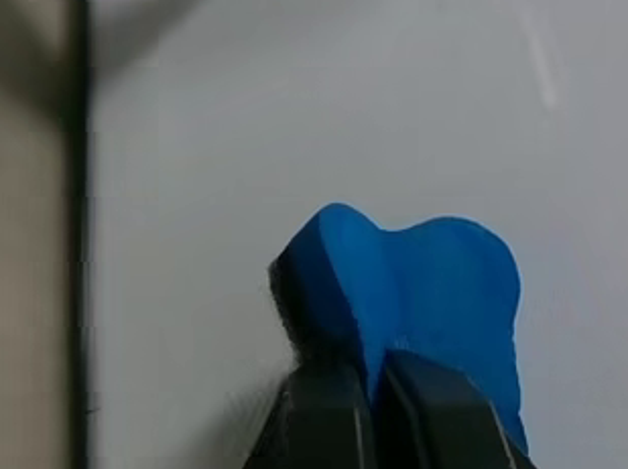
[INFO] point 334,354 depth estimate: 9 cm
[INFO] point 484,248 depth: 12 cm
[INFO] point 330,230–point 484,248 distance: 3 cm
